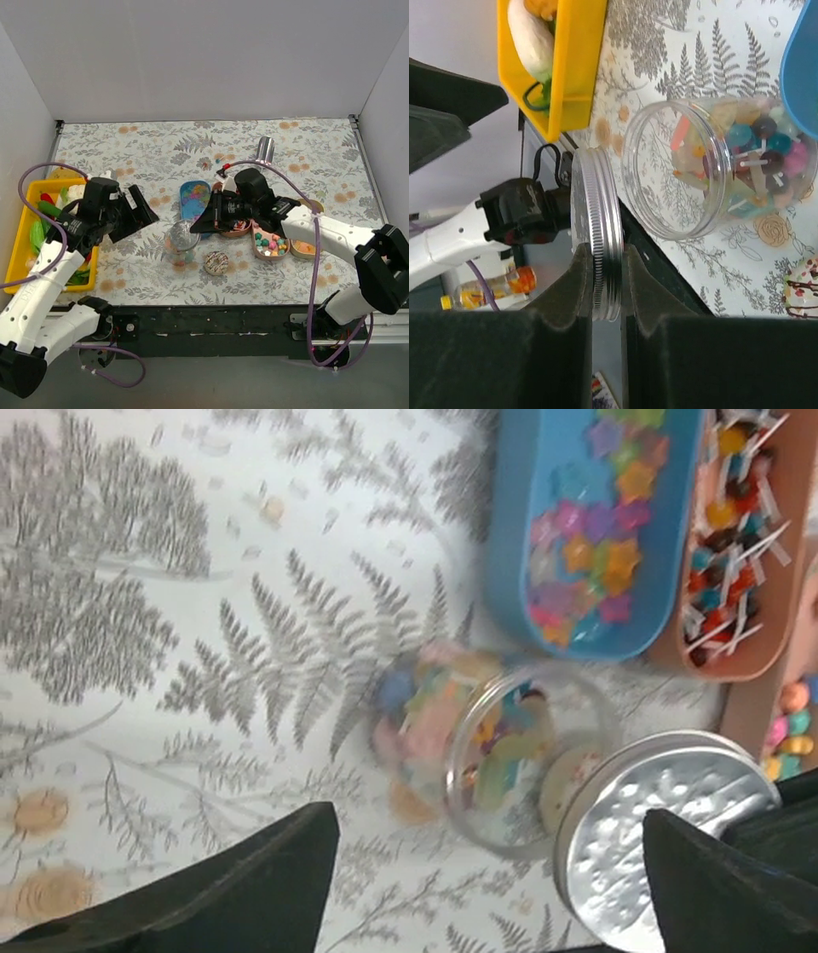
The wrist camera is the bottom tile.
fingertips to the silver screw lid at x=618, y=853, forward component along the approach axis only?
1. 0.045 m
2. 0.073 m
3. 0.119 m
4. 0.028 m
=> 4.
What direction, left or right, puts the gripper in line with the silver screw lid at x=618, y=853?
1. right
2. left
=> 1.
